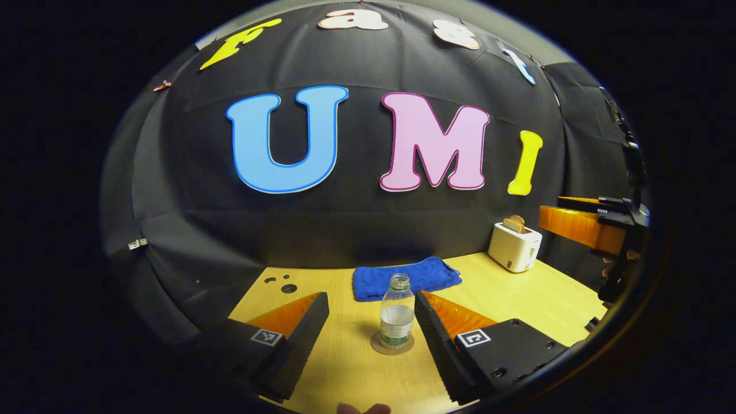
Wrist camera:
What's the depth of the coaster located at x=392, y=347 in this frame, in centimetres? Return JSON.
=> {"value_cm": 28.1}
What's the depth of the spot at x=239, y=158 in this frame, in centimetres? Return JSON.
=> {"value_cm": 38.8}
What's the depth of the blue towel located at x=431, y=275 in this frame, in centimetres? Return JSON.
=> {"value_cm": 56.3}
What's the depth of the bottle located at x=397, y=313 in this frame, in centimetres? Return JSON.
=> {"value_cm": 24.4}
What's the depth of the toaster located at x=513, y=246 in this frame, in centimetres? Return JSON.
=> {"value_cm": 53.7}
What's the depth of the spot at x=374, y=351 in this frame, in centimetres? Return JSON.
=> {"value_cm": 28.5}
